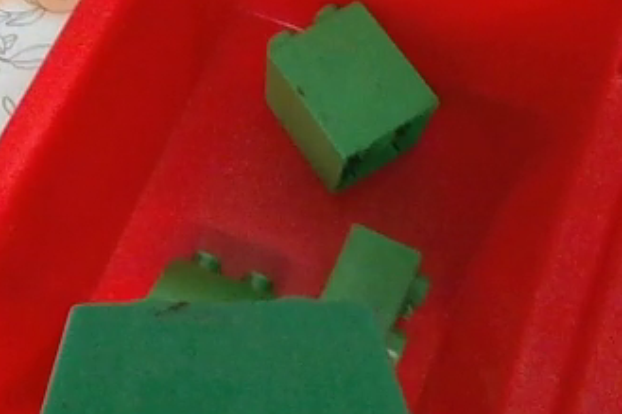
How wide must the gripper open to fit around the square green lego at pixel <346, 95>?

39 millimeters.

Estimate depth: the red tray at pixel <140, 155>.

215 millimeters.

